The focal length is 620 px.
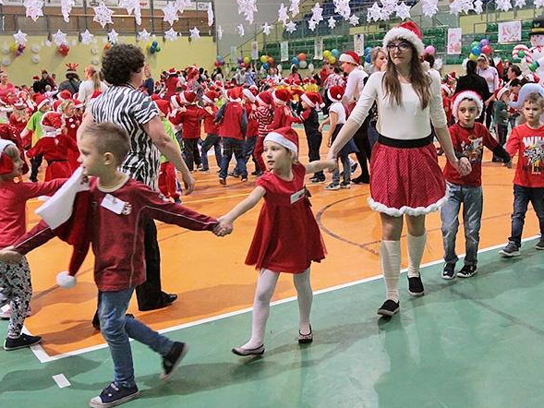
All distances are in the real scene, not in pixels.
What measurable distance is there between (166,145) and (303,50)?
2440cm

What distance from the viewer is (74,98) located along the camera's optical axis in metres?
8.15

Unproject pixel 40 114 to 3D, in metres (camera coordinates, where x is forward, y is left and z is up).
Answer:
(9.54, 3.45, 1.34)

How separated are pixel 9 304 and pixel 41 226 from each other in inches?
67.4

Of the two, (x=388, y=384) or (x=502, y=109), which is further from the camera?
(x=502, y=109)

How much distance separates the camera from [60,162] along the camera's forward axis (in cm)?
668

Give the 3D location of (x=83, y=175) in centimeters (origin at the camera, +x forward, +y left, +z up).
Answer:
(316, 93, 14)

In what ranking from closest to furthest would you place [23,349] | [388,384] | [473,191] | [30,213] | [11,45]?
1. [388,384]
2. [23,349]
3. [473,191]
4. [30,213]
5. [11,45]

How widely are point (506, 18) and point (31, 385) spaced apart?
20.7 metres

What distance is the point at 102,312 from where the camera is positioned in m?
3.28

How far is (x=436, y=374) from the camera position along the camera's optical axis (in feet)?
11.3

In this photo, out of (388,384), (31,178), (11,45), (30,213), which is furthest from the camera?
(11,45)

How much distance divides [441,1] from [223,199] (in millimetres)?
17894

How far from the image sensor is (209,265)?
18.8 feet

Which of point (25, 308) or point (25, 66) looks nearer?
point (25, 308)

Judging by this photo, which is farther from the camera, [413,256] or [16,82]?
[16,82]

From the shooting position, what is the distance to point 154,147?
4.29 metres

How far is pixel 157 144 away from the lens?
154 inches

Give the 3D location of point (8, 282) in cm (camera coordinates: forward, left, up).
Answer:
(413, 167, -50)

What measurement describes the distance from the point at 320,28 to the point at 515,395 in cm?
2522

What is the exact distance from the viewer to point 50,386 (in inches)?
143

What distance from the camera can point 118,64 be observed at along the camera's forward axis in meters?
4.03

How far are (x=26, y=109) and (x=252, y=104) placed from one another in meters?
4.09
